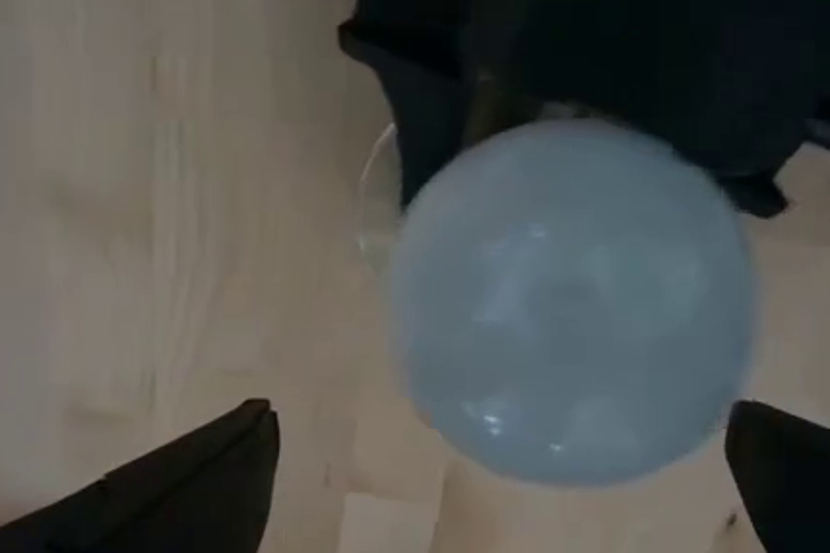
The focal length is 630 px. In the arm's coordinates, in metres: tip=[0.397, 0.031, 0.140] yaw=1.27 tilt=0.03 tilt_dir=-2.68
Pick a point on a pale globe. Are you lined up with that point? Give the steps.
Pale globe: at (569, 303)
Spot straight below the gripper: (505, 427)
Gap right in the image ≈ 0.008 m
Gap up in the image ≈ 0.025 m
Image right, in the arm's axes = (cos(yaw), sin(yaw)) = (cos(1.27), sin(1.27)) = (0.296, 0.955)
Image up, in the arm's axes = (-sin(yaw), cos(yaw)) = (-0.955, 0.296)
Move = gap right · image right + gap up · image up = 0.008 · (0.296, 0.955) + 0.025 · (-0.955, 0.296) = (-0.022, 0.015) m
New position = tip + move = (0.397, 0.031) + (-0.022, 0.015) = (0.375, 0.046) m
Length of the move = √((-0.022)² + 0.015²) = 0.027 m
Lined up (within 0.02 m)? 0.027 ≥ 0.02, so no
